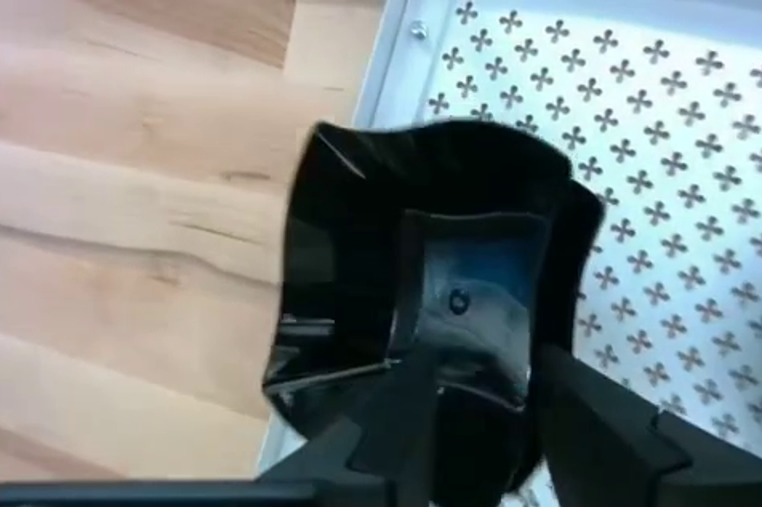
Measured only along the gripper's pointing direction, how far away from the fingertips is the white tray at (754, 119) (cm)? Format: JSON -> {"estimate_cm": 7.1}
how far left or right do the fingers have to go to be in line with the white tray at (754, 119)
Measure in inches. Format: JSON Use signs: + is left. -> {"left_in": -3.3}
